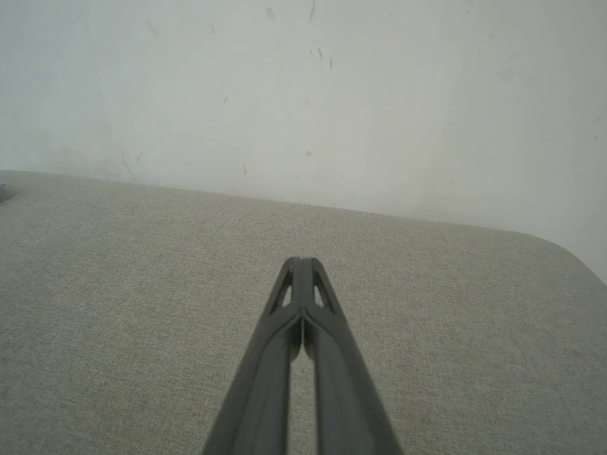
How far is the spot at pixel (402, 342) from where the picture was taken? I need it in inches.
10.9 inches
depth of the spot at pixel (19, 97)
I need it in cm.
61.2 centimeters
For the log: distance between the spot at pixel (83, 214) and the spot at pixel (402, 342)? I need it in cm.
41.9 centimeters
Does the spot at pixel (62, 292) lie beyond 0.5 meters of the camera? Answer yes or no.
no
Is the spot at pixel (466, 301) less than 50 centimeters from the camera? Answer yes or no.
yes
